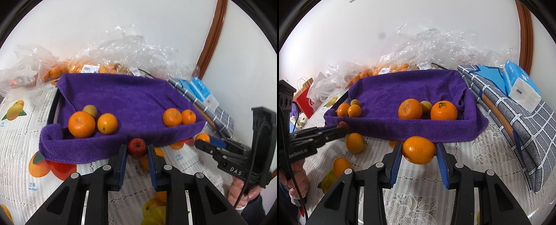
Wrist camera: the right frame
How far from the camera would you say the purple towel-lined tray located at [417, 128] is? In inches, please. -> 5.6 inches
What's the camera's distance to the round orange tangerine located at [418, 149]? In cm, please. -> 10.4 centimeters
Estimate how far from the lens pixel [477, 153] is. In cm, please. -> 13.0 centimeters
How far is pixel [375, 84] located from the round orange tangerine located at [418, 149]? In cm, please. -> 29.7 centimeters
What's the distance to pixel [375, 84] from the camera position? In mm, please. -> 319 millimeters
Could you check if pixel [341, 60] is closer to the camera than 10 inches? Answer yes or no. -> no
